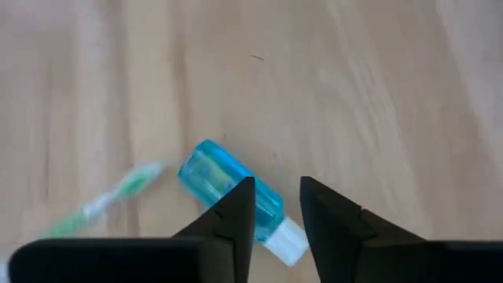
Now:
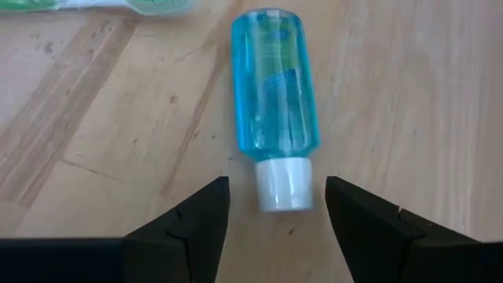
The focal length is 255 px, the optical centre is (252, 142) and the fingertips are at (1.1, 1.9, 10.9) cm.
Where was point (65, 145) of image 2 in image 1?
out of view
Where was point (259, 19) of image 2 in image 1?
[192, 165]
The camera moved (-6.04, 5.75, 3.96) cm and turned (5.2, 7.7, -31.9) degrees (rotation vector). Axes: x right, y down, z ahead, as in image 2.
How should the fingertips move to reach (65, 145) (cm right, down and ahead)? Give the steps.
Same point in image 1: out of view, so can't triangulate
Depth ≈ 10.8 cm
Right of the camera = (x - centre x) * depth / focal length = (65 - 252) * 10.8 / 255 = -7.9 cm
Down from the camera = (y - centre y) * depth / focal length = (145 - 142) * 10.8 / 255 = 0.1 cm
Offset = (right, down, depth) - fingertips = (-7.9, 0.1, 10.8) - (1.1, 1.9, 10.9) = (-9.0, -1.8, -0.1) cm
Between the fingers? no
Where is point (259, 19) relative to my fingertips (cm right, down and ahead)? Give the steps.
Same point in image 1: (192, 165)
Lens distortion: small
With the camera's turn undone = (192, 165) rotated by (-5.2, -7.7, 31.9) degrees = (146, 142)
Disparity in y = 142 - 19 = 123 px
Pixels from centre = 142 - 142 = 0 px
Depth = (focal length * move down - pixels from centre * move ahead) / disparity = (255 * 5.75 - 0 * 3.96) / 123 = (1466.25 - 0) / 123 = 1466.25 / 123 = 11.9 cm
Right of the camera = (x - centre x) * depth / focal length = (259 - 252) * 11.9 / 255 = 0.3 cm
Down from the camera = (y - centre y) * depth / focal length = (19 - 142) * 11.9 / 255 = -5.7 cm
Offset = (right, down, depth) - fingertips = (0.3, -5.7, 11.9) - (1.1, 1.9, 10.9) = (-0.8, -7.6, 1.0) cm
Between the fingers? no
